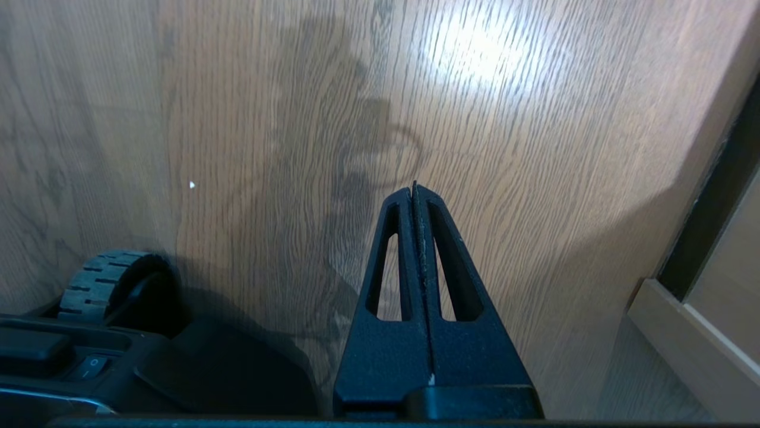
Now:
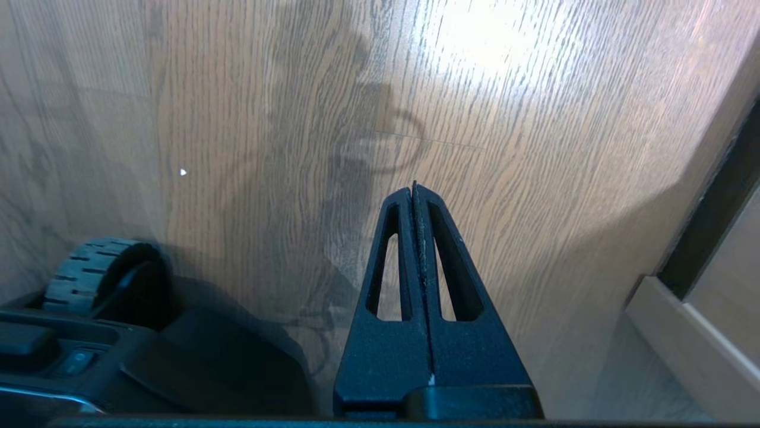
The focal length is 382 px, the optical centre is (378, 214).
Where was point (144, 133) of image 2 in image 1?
[155, 148]
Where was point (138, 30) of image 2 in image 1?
[151, 50]
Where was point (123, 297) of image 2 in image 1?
[134, 306]
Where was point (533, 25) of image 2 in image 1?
[525, 38]
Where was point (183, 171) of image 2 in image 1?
[192, 184]
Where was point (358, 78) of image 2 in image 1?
[360, 92]
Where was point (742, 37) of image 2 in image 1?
[725, 46]
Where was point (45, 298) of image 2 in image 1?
[59, 308]
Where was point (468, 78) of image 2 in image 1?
[464, 89]
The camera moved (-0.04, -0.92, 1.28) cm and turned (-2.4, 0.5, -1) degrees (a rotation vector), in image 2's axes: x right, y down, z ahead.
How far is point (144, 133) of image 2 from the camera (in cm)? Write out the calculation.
In image 1: (155, 148)
Lens distortion: small
Corrected for the turn = (155, 148) rotated by (2.4, -0.5, 1) degrees = (150, 127)
Disparity in x = 150 - 144 = 6 px, too small to triangulate
Depth by eye ~ 43.8 cm
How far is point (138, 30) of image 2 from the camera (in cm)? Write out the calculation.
In image 1: (151, 50)
Lens distortion: small
Corrected for the turn = (151, 50) rotated by (2.4, -0.5, 1) degrees = (145, 26)
Disparity in x = 145 - 138 = 7 px, too small to triangulate
Depth by eye ~ 39.2 cm
